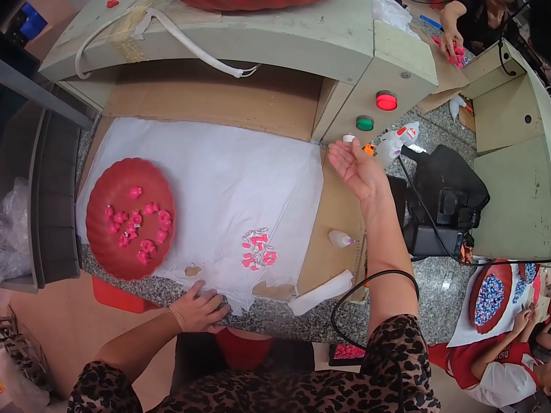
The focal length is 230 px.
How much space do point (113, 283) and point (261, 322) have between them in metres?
0.383

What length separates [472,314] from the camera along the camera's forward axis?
1.306 ft

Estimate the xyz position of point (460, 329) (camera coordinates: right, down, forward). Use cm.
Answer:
(55.3, 35.4, 42.2)

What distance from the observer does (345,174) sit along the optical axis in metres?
0.392

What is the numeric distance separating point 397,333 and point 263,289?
0.263 m

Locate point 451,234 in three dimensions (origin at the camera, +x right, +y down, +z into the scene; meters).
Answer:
(0.405, 0.054, 0.400)

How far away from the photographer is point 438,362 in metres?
0.674

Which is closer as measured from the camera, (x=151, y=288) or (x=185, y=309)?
(x=185, y=309)

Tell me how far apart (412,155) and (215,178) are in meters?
0.458

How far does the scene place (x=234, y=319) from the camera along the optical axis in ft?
1.397

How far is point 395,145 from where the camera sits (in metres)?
0.395

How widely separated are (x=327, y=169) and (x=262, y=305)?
12.12 inches

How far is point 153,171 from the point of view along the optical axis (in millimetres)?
426

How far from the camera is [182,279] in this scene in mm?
429

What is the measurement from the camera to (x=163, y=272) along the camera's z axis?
0.421 meters

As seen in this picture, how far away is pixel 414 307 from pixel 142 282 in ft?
1.813

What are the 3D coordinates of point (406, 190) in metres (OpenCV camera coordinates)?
(0.298, -0.042, 0.451)

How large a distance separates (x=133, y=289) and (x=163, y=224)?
196mm

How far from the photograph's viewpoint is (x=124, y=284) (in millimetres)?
432
